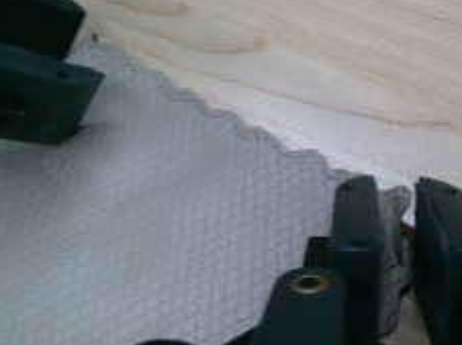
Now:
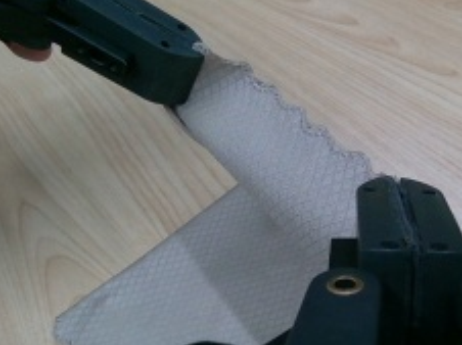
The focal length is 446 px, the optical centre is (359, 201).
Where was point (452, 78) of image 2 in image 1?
[179, 18]
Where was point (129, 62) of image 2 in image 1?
moved
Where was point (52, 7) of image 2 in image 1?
moved
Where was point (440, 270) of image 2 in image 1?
on the gripper
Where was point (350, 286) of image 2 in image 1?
on the gripper
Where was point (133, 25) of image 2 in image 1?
moved
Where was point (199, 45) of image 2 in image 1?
moved
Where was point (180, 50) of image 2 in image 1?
moved
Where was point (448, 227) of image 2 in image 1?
on the gripper
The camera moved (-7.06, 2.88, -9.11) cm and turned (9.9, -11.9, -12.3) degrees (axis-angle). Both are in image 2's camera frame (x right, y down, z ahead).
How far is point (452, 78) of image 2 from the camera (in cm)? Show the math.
Same point in image 1: (179, 18)
Lens distortion: small
Without the rotation = (179, 18) rotated by (-9.9, 11.9, 12.3) degrees = (316, 88)
Disparity in x = 316 − 452 = -136 px
Pixels from centre = 316 − 359 = -43 px
Depth = (focal length × move right − pixels from centre × move ahead) ÷ disparity = (446 × (-7.06) − (-43) × (-9.11)) ÷ (-136) = (-3148.76 − 391.73) ÷ (-136) = -3540.49 ÷ (-136) = 26.0 cm
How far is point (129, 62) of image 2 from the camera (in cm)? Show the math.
Same point in image 1: it moved, so can't triangulate
Depth by eye ≈ 14.0 cm
